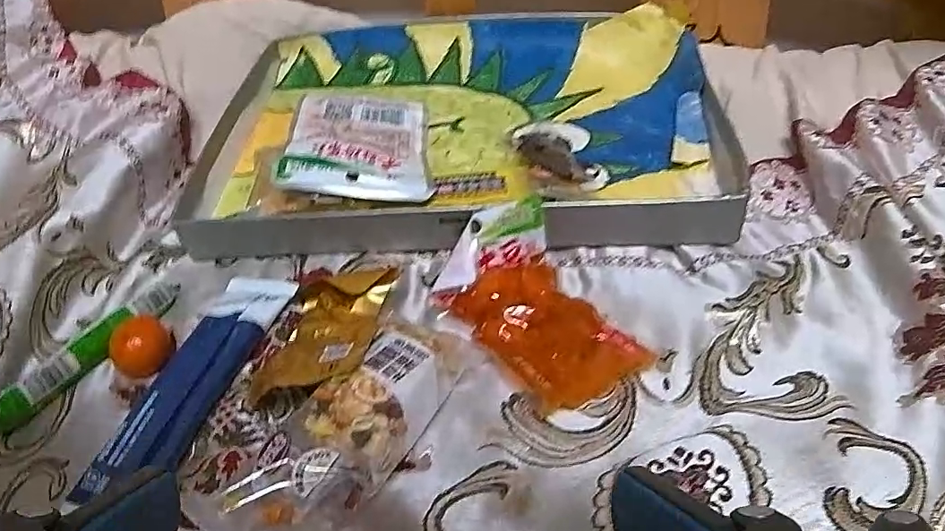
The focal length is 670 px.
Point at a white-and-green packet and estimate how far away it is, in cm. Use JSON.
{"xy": [356, 147], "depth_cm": 43.2}
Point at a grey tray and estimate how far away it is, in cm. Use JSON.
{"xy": [647, 221], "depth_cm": 35.6}
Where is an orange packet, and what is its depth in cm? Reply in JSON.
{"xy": [535, 338], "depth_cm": 31.5}
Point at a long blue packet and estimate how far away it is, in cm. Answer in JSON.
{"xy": [178, 391], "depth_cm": 30.9}
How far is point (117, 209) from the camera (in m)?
0.430
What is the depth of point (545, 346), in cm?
31.0
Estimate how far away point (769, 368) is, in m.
0.285
